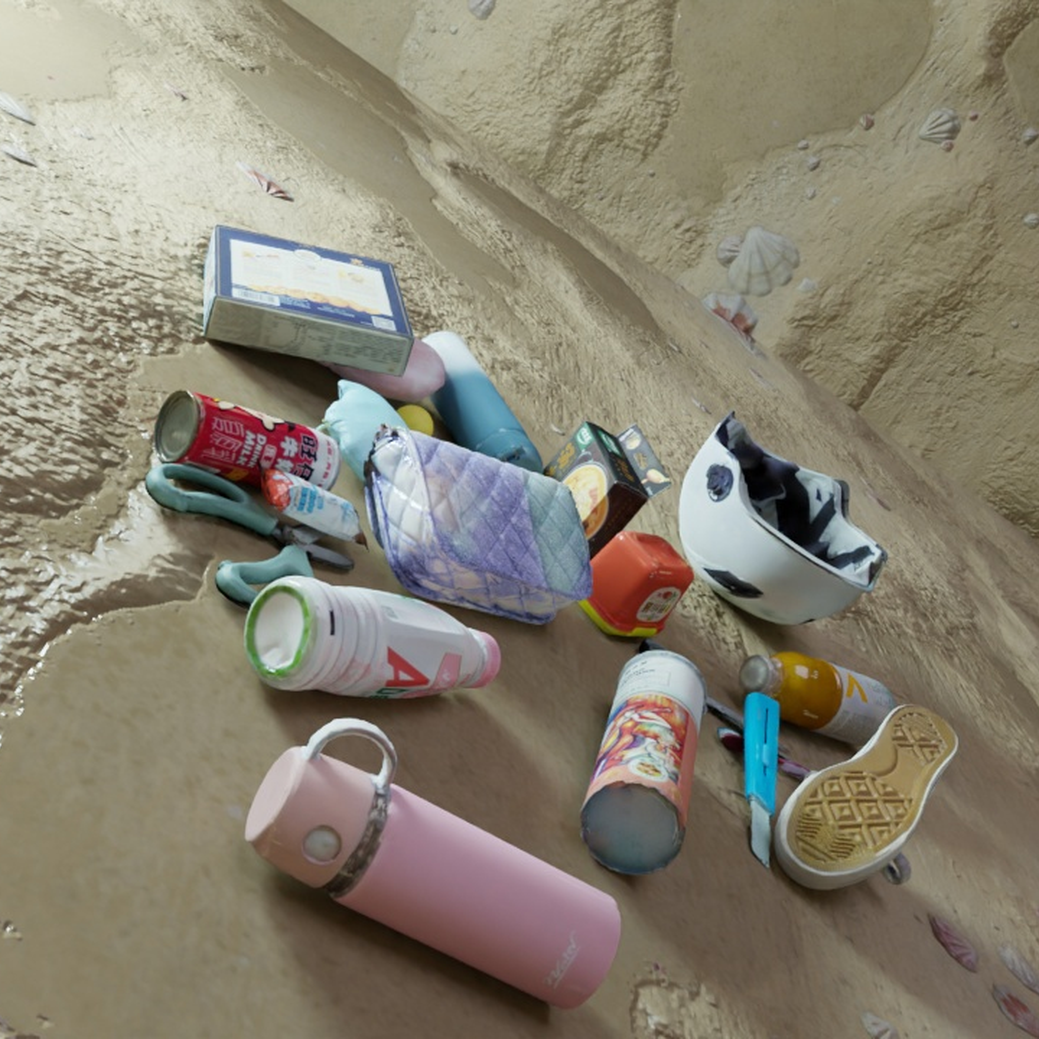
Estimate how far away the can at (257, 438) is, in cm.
96.4
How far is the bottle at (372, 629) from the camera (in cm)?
84.7
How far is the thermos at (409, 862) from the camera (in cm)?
68.5
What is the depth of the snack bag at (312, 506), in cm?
95.2
